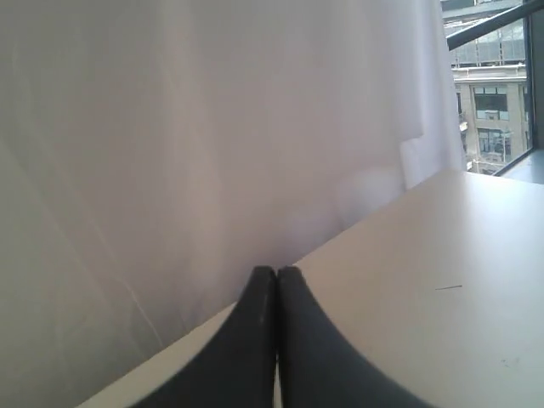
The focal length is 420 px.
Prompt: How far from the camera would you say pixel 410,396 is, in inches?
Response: 2.4 inches

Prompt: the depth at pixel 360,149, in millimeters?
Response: 912 millimeters

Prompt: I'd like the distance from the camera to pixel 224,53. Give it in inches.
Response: 27.2 inches

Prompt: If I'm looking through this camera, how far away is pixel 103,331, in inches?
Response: 27.2 inches

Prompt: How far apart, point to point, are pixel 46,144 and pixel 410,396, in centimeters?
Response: 62.1 centimeters

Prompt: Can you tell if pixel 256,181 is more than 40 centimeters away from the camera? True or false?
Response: True

